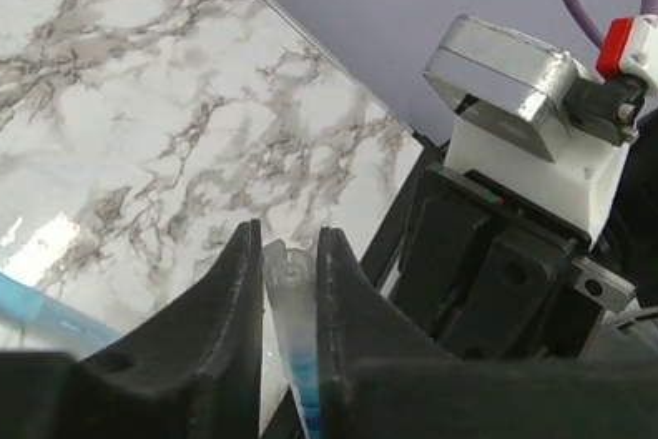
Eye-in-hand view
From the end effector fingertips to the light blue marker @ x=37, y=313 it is thirty-six centimetres.
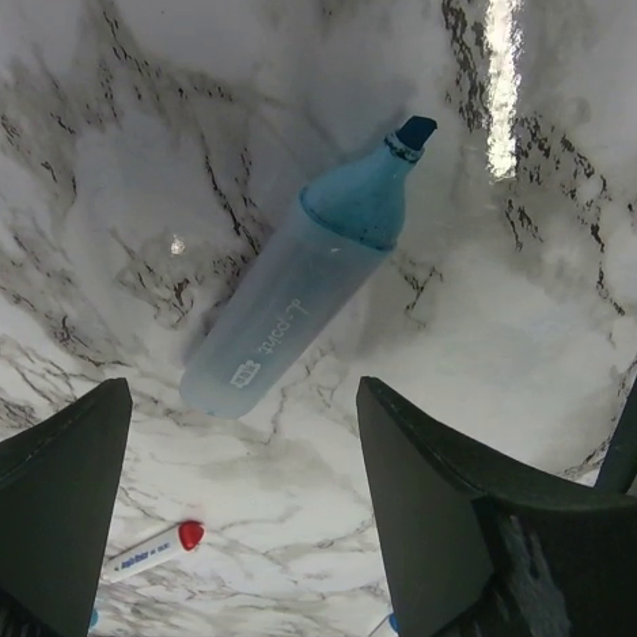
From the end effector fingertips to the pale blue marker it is five centimetres.
